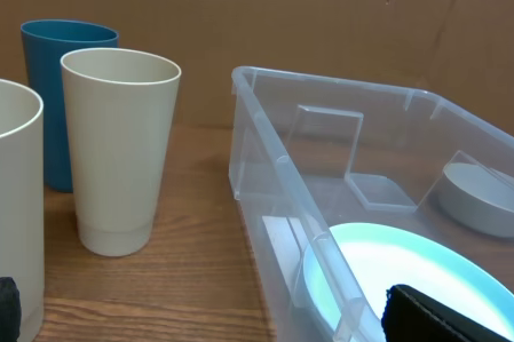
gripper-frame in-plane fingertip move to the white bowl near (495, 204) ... Right: 30.0 centimetres, then down: 13.1 centimetres
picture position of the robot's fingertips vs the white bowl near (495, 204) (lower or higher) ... Lower
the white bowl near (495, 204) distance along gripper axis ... 25.5 centimetres
